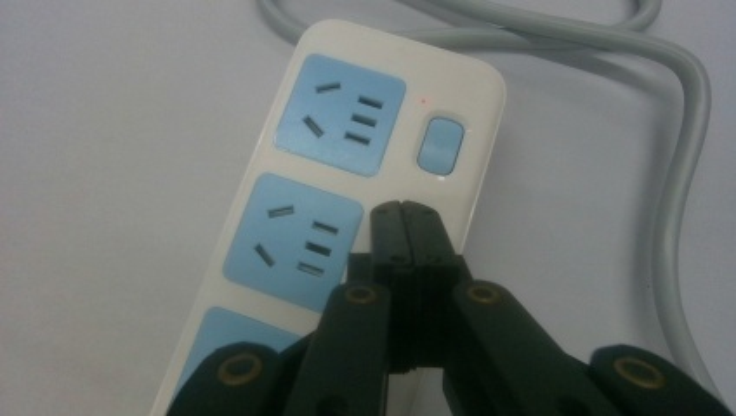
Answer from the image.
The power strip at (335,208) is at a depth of 11.2cm.
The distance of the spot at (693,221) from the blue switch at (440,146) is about 10.3cm.
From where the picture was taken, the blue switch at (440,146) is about 11.5cm away.
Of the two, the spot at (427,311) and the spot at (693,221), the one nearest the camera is the spot at (427,311).
